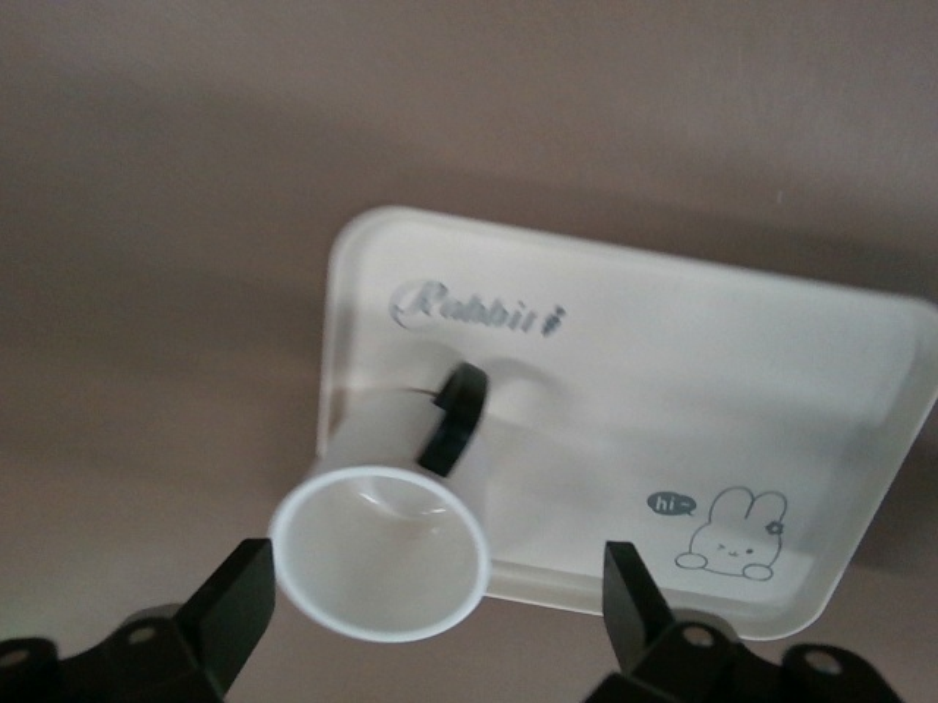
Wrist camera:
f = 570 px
- How do I reposition the tool tip sideways and up or down so it's aimed at the tray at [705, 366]? No need to be exact. Spell it out.
- right five inches and up two inches
- Which way is the cup, left or right of the gripper jaws?
- left
- 10 inches forward along the gripper axis — would that still leave it short of the cup? Write 1 for yes and 0 for no.
- 0
- Robot self-check: advance 10 inches in gripper direction; still short of the tray? Write 1 for yes and 0 for no.
- 0
